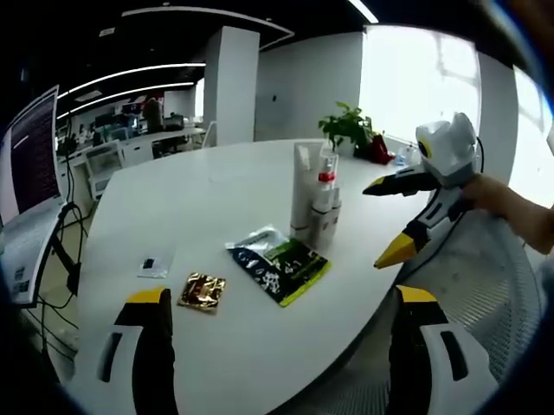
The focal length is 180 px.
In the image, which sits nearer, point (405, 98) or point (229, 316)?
point (229, 316)

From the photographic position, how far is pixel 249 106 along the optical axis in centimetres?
275.2

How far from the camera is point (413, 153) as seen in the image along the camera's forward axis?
1242 millimetres

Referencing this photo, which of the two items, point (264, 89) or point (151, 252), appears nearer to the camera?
point (151, 252)

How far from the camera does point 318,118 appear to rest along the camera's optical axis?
266.1 cm

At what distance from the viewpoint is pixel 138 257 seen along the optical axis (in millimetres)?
267

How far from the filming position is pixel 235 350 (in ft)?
0.539

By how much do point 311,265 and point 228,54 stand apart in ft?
10.378

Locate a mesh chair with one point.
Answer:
(485, 285)

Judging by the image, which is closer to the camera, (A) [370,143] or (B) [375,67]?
(A) [370,143]

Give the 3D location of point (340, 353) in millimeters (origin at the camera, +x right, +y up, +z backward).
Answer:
(73, -179, -164)

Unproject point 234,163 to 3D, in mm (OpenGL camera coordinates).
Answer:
(-209, 197, -786)

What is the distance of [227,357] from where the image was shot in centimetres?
15.4

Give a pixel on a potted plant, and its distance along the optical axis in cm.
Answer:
(349, 124), 98.0 cm

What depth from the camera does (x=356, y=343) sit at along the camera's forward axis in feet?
0.568

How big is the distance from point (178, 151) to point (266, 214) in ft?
10.592

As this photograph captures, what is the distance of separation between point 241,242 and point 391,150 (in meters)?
2.417

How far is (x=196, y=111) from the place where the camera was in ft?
15.605

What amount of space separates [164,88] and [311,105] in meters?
4.786
